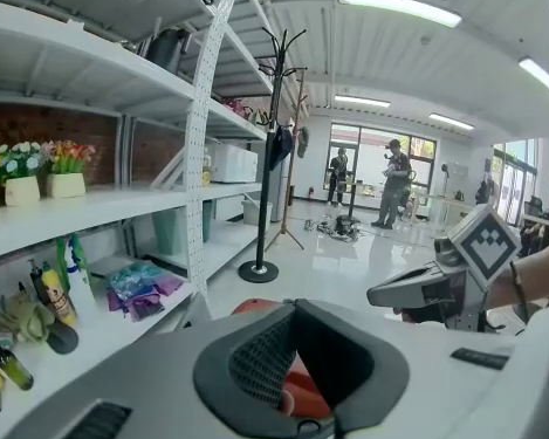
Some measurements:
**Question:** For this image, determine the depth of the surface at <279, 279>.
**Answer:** Looking through the camera, the surface at <279, 279> is about 121 cm away.

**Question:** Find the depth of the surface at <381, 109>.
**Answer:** From the look of it, the surface at <381, 109> is 389 cm from the camera.

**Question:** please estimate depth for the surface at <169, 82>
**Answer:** The estimated depth of the surface at <169, 82> from the camera is 47 cm.

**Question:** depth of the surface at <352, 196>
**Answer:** The depth at the surface at <352, 196> is 334 cm.

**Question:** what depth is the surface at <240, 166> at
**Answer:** The surface at <240, 166> sits 125 cm from the camera.

